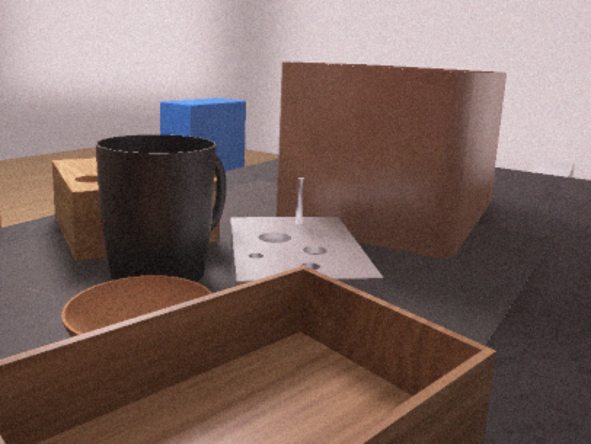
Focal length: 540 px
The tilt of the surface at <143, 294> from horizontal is 56 degrees.
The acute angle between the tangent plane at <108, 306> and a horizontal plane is 52 degrees.
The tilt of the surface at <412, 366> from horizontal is 90 degrees.
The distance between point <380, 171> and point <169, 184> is 9.2 inches.
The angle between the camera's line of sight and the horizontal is 17 degrees.
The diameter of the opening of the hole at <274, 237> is 1.2 inches.
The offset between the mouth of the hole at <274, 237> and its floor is 0.3 inches.
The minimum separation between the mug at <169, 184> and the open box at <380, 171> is 4.0 inches.
